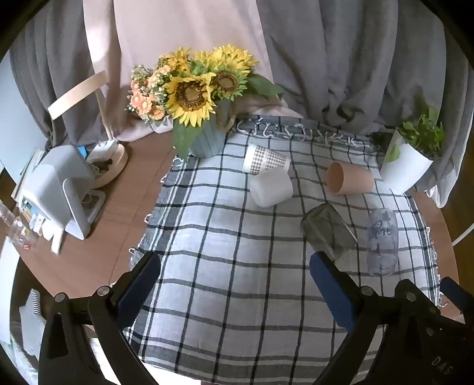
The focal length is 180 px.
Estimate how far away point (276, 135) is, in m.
0.503
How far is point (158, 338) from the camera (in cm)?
21.1
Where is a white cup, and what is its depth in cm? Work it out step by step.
Position in the image: (270, 187)
Opposite edges: (265, 171), (276, 204)
Size in the image = sqrt((276 - 265)**2 + (204 - 171)**2) = 35 px
Actual size ~ 6.4 cm
Depth = focal length * actual size / size in the image = 180 * 6.4 / 35 = 32.9 cm
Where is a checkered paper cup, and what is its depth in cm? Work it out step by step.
Position in the image: (259, 159)
Opposite edges: (245, 157), (288, 168)
Size in the image = sqrt((288 - 245)**2 + (168 - 157)**2) = 44 px
Actual size ~ 9.4 cm
Depth = focal length * actual size / size in the image = 180 * 9.4 / 44 = 38.5 cm
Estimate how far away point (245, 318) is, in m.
0.237
